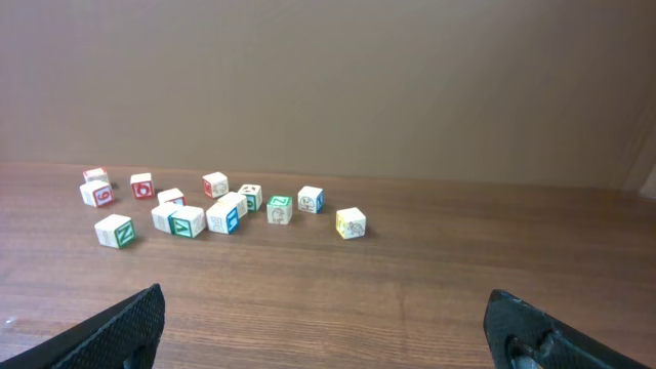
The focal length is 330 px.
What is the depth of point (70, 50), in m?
0.570
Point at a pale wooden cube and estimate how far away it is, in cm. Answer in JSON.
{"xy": [96, 191], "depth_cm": 50.4}
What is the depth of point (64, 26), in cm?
55.4
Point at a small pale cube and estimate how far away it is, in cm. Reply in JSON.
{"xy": [115, 229], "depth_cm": 40.8}
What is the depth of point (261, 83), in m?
0.574
